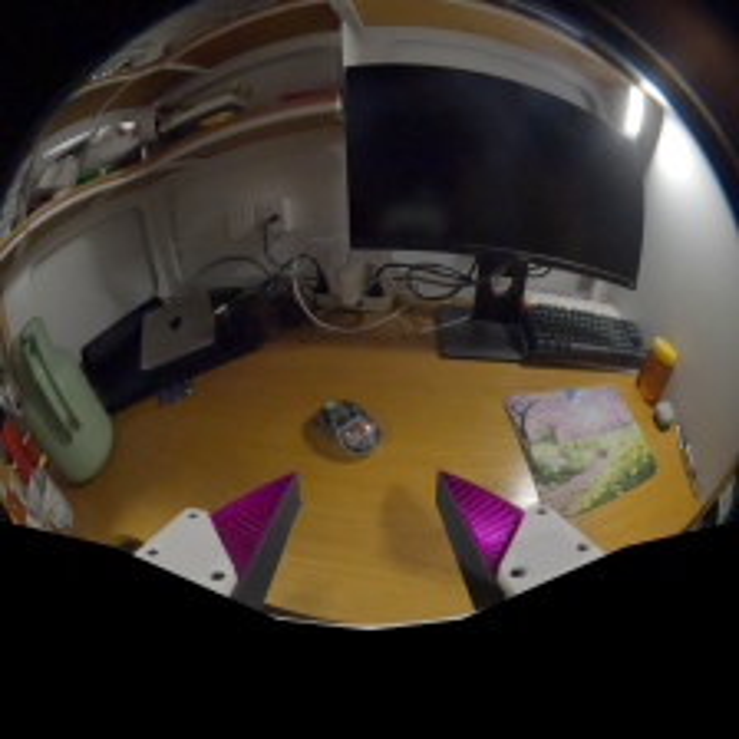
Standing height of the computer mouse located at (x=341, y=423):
29 mm
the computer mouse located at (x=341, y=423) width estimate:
50 mm
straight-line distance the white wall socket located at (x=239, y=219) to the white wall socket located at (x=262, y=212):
70 mm
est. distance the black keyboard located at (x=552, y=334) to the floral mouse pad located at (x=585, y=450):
227 mm
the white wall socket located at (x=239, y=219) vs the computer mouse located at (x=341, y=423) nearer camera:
The computer mouse
